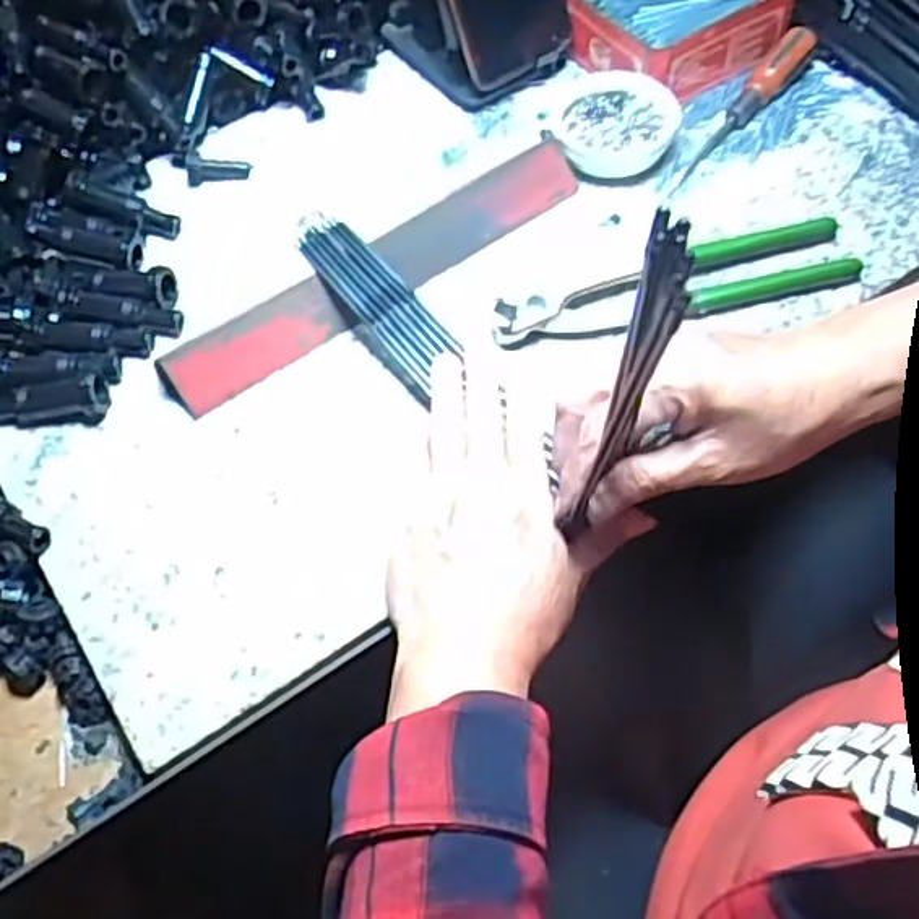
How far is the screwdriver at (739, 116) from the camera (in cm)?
58.2
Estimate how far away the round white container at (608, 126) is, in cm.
57.7
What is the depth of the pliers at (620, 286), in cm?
51.6
